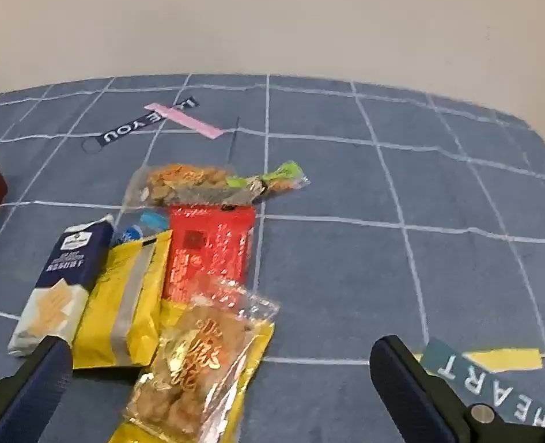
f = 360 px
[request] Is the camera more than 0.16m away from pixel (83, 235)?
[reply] Yes.
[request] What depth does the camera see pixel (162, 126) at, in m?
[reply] Roughly 0.407m from the viewpoint.
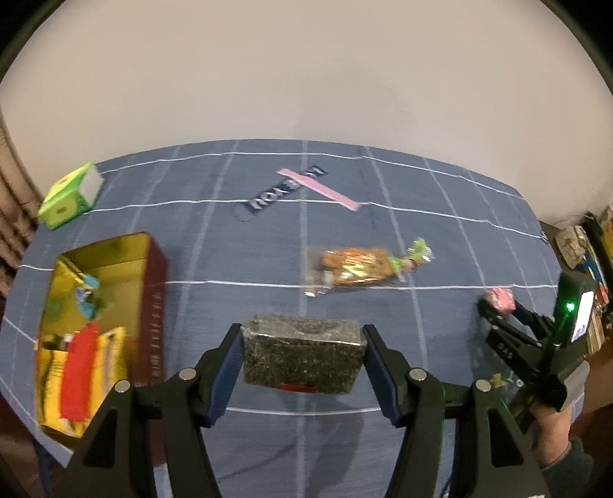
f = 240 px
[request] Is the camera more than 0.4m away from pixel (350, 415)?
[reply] No.
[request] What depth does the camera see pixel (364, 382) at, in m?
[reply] Roughly 0.190m from the viewpoint.
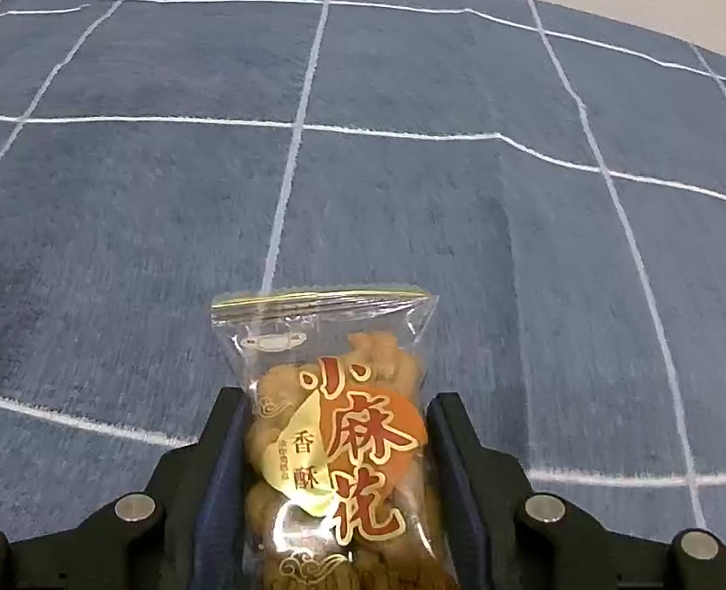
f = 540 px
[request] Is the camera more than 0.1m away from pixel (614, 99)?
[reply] Yes.
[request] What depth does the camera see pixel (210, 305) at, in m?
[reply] Roughly 0.147m from the viewpoint.
